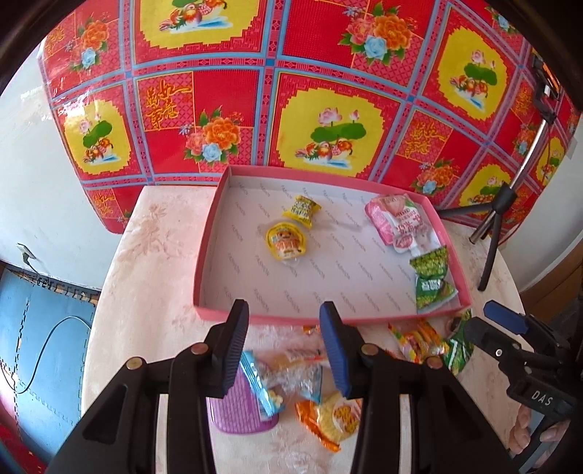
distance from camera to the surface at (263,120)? 202 mm
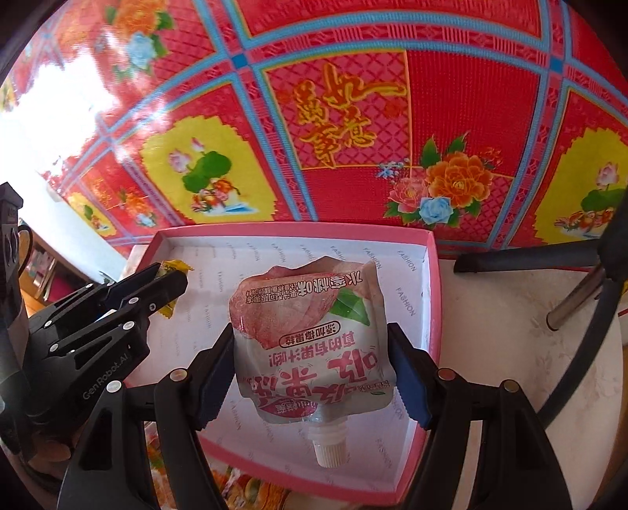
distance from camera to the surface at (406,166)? 117 mm
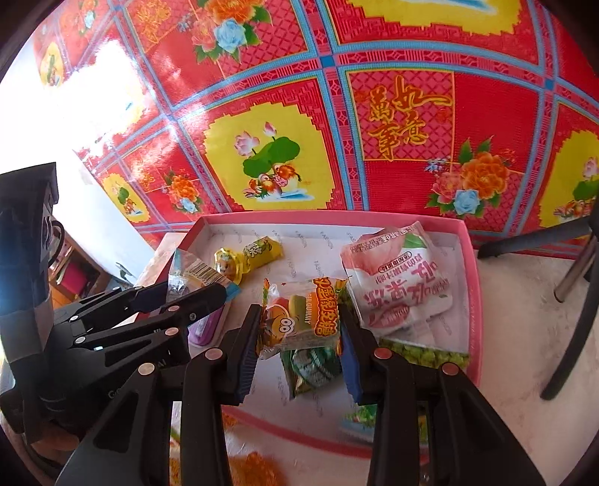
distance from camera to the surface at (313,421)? 121 mm
